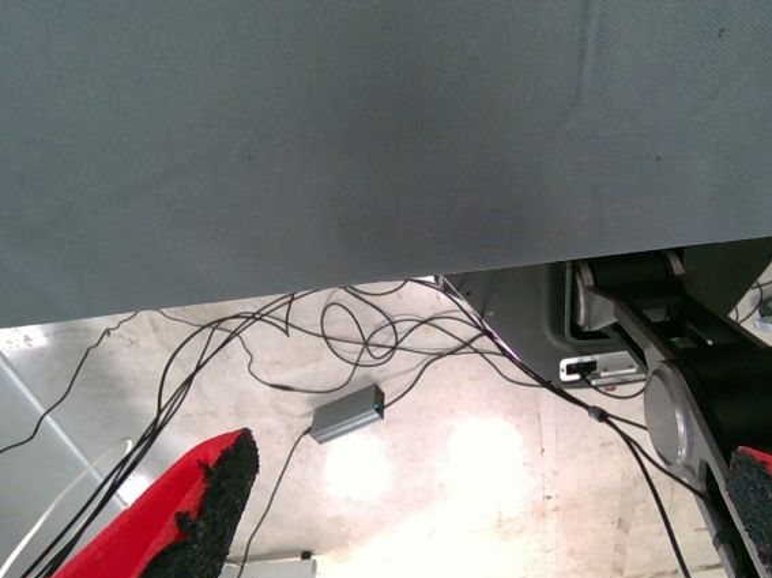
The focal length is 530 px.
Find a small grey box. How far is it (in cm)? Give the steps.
Location: (349, 414)
Opposite edges: (312, 428), (382, 399)
Span in the image = √((382 − 312)² + (428 − 399)²) = 76 px
Real span ≈ 21.4 cm
Distance from the camera = focal length × real span ÷ span in the image = 530 × 21.4 ÷ 76 = 149.2 cm
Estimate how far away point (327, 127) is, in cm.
19.2
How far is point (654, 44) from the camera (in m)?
0.18
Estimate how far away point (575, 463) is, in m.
1.70
